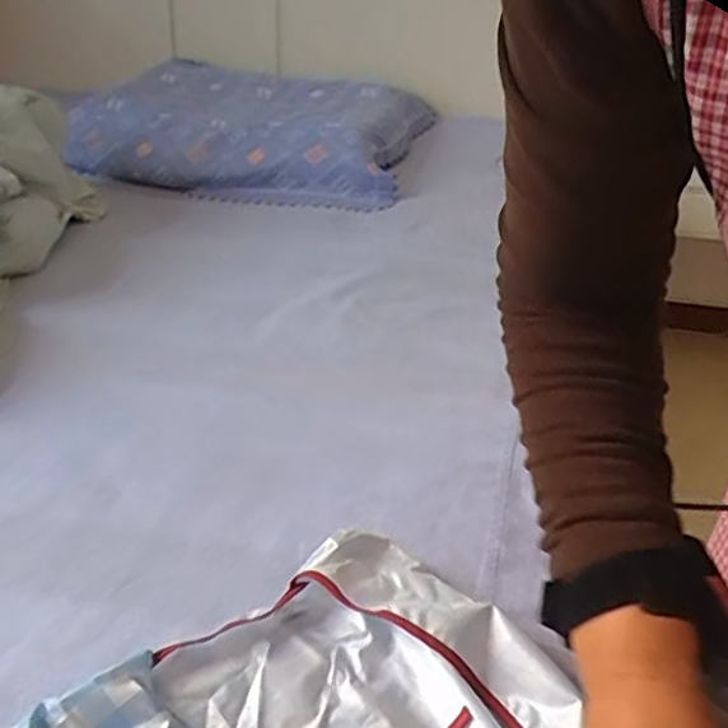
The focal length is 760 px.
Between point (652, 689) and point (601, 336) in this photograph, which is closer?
point (652, 689)

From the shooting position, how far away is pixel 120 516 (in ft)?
2.332

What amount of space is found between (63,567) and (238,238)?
0.761m

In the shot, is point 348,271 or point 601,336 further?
point 348,271

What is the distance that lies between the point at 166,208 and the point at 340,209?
32.3 cm

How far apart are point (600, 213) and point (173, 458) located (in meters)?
0.549

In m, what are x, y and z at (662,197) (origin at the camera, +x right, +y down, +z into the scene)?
(0.144, -0.080, 0.368)

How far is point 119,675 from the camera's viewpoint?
528 mm

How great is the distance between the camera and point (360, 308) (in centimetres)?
106.0

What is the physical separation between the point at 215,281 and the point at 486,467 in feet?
1.837

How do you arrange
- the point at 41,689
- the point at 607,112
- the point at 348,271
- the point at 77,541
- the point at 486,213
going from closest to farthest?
the point at 607,112 < the point at 41,689 < the point at 77,541 < the point at 348,271 < the point at 486,213

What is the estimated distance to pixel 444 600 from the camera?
584mm

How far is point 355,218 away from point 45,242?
52.3 cm

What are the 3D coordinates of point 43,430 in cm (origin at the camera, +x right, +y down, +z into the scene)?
(-34.6, 7.2, 82.1)

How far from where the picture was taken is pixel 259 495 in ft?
2.401

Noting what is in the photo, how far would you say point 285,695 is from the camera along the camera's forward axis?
1.784 feet

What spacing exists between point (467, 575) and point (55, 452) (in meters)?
0.445

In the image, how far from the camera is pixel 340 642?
0.583 metres

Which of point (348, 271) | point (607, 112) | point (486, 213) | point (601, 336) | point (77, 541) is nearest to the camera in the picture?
point (607, 112)

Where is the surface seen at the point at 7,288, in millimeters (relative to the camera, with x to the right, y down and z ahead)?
(-513, -109, 1092)

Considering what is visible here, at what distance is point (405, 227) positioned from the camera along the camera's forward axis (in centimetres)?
132.0

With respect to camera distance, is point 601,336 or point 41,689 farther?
point 41,689

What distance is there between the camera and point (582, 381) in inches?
15.35
